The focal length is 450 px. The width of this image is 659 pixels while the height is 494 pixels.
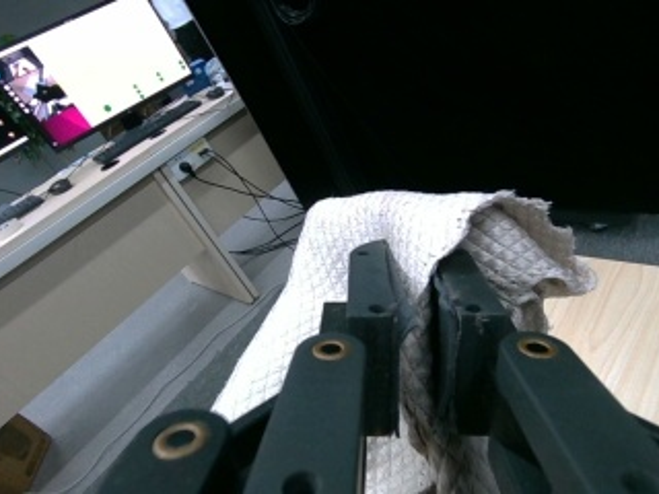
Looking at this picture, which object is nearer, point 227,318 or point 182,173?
point 182,173

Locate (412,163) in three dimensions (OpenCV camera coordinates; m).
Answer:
(0.286, -0.283, 1.501)

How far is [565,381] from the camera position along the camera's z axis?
5.9 cm

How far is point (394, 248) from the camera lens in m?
0.107

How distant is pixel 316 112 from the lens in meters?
1.478

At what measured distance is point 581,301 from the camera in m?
0.461

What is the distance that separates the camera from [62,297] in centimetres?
144.7

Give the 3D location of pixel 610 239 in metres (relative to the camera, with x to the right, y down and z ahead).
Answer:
(0.866, -0.023, 1.299)

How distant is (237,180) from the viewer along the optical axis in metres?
1.779

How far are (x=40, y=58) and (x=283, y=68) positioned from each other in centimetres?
88.5

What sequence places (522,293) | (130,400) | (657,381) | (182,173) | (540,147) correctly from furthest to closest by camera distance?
(130,400)
(182,173)
(540,147)
(657,381)
(522,293)

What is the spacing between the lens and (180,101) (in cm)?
189.0

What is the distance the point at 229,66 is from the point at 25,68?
0.775 meters

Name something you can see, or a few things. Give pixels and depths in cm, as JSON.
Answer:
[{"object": "white quilted cloth", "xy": [367, 221], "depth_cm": 12.3}]

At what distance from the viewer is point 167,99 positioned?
6.361 feet

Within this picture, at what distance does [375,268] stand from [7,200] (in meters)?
2.073

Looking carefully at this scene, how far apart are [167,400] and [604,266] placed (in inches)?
63.11

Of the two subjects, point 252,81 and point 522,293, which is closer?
point 522,293
